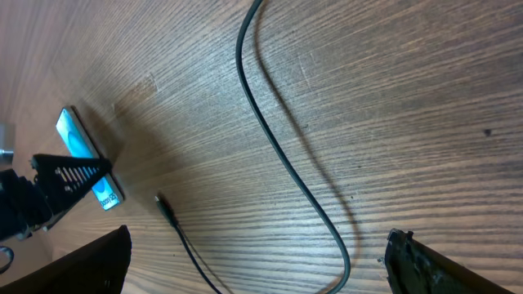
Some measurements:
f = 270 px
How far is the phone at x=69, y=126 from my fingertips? 14.5 inches
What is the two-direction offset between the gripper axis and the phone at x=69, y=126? left: 10.1 inches, then down: 2.0 inches
